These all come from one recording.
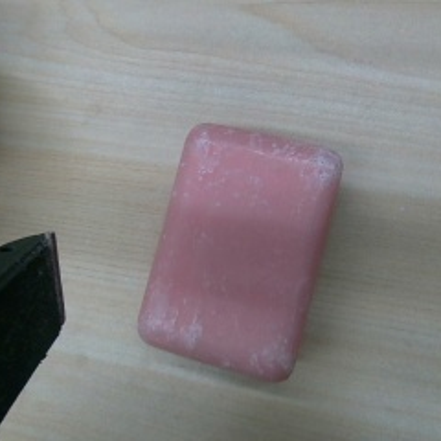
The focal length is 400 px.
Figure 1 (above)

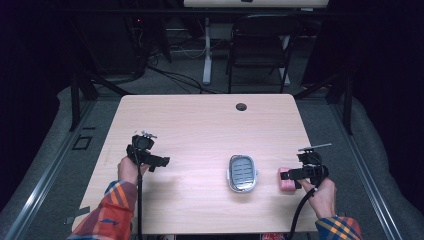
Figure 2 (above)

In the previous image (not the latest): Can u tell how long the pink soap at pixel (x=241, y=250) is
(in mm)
74 millimetres
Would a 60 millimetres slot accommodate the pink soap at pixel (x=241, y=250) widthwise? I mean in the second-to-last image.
Yes
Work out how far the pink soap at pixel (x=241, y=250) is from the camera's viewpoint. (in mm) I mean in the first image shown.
124 millimetres
